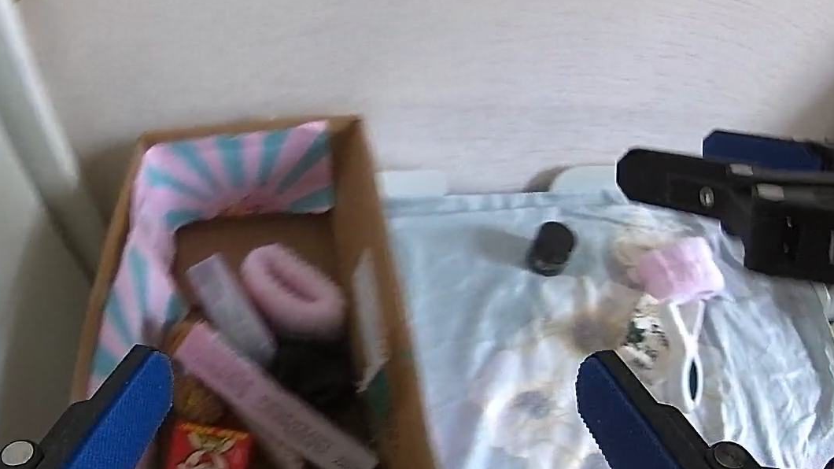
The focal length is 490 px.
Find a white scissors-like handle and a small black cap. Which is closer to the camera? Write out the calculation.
White scissors-like handle: at (685, 361), depth ≈ 28.6 cm
Small black cap: at (550, 247), depth ≈ 35.9 cm
Depths: 28.6 < 35.9
Closer: white scissors-like handle
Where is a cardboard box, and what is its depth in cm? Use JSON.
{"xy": [411, 441], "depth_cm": 20.2}
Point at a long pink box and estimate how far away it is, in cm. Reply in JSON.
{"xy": [282, 408], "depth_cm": 25.1}
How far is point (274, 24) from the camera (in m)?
0.291
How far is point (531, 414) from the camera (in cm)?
29.8
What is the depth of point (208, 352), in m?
0.250
